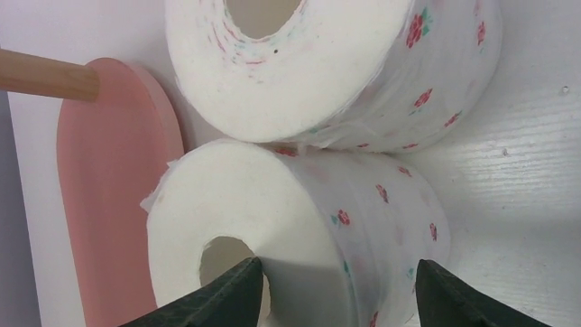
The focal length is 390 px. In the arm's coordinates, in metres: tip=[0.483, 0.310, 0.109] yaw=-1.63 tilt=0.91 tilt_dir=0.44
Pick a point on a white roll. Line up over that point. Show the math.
White roll: pixel (336, 74)
Going straight down, the gripper lands at: (338, 264)
Offset right in the picture ≈ 0.013 m
Offset up in the picture ≈ 0.064 m
Picture right, in the arm's axes = (cos(yaw), sin(yaw)) = (cos(-1.63), sin(-1.63)) = (-0.059, -0.998)
Picture up, in the arm's axes = (-sin(yaw), cos(yaw)) = (0.998, -0.059)
Move = offset right × picture right + offset up × picture up = 0.013 × (-0.059, -0.998) + 0.064 × (0.998, -0.059) = (0.063, -0.017) m
New position = tip + move = (0.483, 0.310) + (0.063, -0.017) = (0.546, 0.293) m
Distance to move = √(0.063² + (-0.017)²) = 0.065 m
Lined up before moving (within 0.02 m)? 0.065 ≥ 0.02, so no
